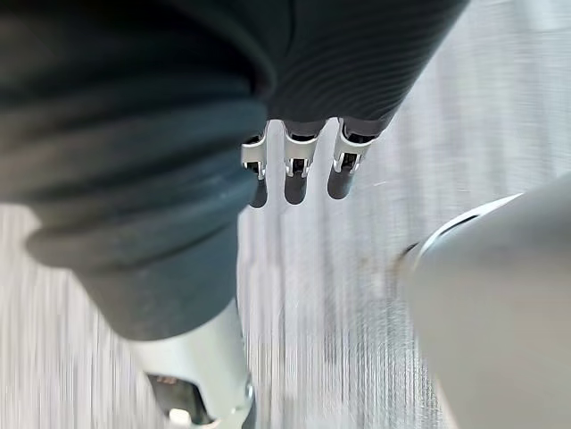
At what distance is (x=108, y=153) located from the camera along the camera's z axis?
49mm

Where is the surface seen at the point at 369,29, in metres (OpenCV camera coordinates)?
(0.020, -0.044, 0.061)

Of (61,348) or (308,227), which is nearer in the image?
(308,227)

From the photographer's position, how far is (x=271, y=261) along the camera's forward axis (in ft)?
2.160

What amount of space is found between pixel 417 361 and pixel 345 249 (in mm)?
247

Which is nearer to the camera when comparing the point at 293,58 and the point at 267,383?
the point at 293,58

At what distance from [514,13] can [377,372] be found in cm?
70.0

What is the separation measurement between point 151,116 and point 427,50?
0.235 feet

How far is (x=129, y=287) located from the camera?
0.062 metres

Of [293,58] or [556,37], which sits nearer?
[293,58]

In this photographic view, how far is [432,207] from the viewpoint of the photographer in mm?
506

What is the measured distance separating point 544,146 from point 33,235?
0.633 metres

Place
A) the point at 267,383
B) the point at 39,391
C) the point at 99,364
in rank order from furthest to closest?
the point at 39,391, the point at 99,364, the point at 267,383

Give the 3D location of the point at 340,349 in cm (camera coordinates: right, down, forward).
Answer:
(13.2, 26.4, 58.1)

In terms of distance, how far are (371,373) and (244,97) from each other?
24.59 inches

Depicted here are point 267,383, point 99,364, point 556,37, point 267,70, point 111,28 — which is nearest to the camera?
point 111,28

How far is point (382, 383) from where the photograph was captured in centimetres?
54.5

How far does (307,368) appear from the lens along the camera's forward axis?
0.616 m

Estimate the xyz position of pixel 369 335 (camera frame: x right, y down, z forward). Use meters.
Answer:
(0.186, 0.225, 0.555)

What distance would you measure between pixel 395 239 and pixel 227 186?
528 millimetres

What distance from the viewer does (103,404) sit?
99.4 centimetres

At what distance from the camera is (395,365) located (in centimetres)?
53.4

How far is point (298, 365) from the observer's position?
626 mm
